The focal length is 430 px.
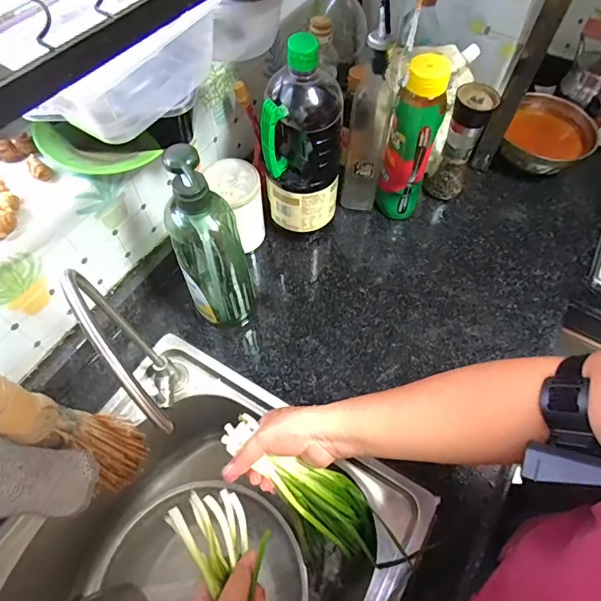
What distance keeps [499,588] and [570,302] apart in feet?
1.43

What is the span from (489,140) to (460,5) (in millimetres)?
218

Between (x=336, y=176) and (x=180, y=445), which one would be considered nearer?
(x=336, y=176)

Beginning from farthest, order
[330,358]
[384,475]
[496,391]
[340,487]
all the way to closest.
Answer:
[330,358] → [384,475] → [340,487] → [496,391]

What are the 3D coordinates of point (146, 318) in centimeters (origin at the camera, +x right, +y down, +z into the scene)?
(-21.8, 2.5, 61.7)

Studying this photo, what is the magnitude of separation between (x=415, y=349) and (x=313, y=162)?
0.942 feet

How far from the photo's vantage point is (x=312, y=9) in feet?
2.21

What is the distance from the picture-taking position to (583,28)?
0.79 metres

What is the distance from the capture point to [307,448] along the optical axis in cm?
43.4

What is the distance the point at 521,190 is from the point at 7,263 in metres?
0.77

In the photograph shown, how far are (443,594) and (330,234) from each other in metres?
0.49

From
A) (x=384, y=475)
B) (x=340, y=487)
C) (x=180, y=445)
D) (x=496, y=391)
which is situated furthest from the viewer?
(x=180, y=445)

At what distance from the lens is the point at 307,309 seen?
62.5 cm

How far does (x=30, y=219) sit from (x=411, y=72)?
0.46m

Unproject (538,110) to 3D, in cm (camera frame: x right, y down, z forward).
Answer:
(44.3, -35.4, 77.6)

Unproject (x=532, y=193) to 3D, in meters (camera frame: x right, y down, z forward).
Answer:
(0.410, -0.189, 0.741)

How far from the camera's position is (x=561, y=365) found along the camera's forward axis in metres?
0.35

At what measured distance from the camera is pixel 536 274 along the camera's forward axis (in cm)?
65.3

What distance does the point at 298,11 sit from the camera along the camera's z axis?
0.66m

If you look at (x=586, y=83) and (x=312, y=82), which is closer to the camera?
(x=312, y=82)

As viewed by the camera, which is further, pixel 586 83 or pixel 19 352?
pixel 586 83

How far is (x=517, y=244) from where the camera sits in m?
0.68

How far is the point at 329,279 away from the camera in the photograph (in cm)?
65.1
